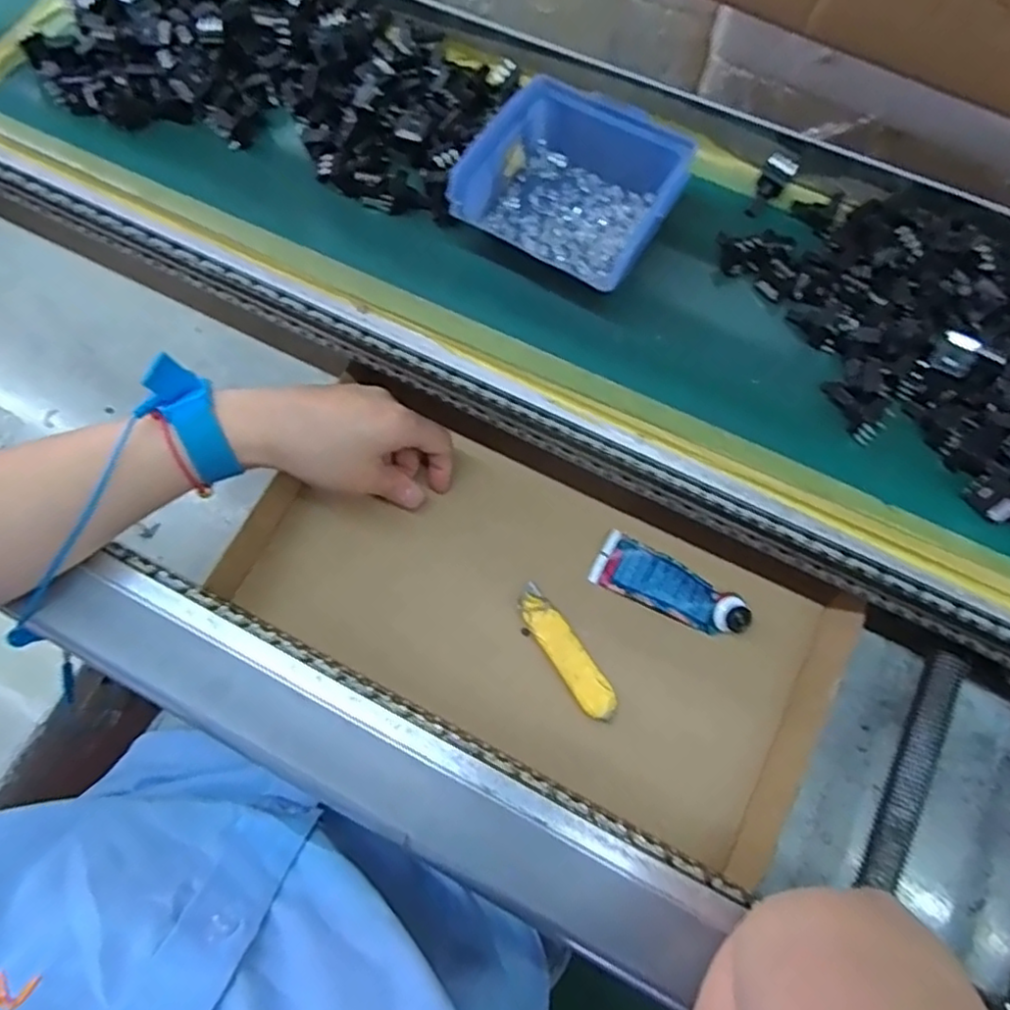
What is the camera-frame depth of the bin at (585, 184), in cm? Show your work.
Opposite edges: (481, 131), (662, 223)
Actual span parallel to the image plane ≈ 11.1 cm
Span in the image = √((662 - 481)² + (223 - 131)²) = 203 px
Focal length ≈ 650 px
Distance from the camera = focal length × actual span / span in the image = 650 × 11.1 / 203 = 35.5 cm
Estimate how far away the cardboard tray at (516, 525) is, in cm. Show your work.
Opposite edges: (275, 478), (808, 766)
Actual span parallel to the image plane ≈ 39.4 cm
Span in the image = √((808 - 275)² + (766 - 478)²) = 606 px
Distance from the camera = focal length × actual span / span in the image = 650 × 39.4 / 606 = 42.3 cm
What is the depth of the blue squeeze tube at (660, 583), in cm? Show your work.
Opposite edges: (597, 553), (749, 626)
Actual span parallel to the image plane ≈ 10.7 cm
Span in the image = √((749 - 597)² + (626 - 553)²) = 169 px
Distance from the camera = focal length × actual span / span in the image = 650 × 10.7 / 169 = 41.2 cm
